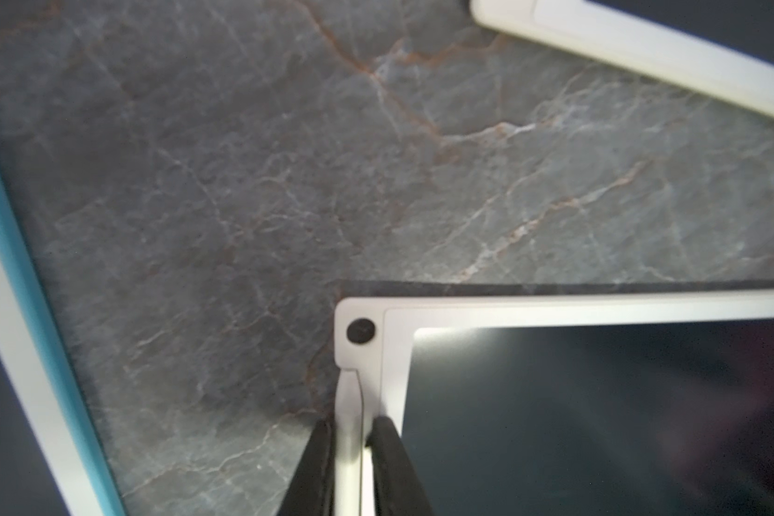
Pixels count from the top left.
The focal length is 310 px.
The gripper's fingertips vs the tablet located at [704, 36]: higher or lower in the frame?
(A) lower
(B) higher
(A)
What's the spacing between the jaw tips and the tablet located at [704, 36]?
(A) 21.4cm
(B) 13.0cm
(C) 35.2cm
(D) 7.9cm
(B)
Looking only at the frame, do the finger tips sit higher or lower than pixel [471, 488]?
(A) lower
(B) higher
(B)
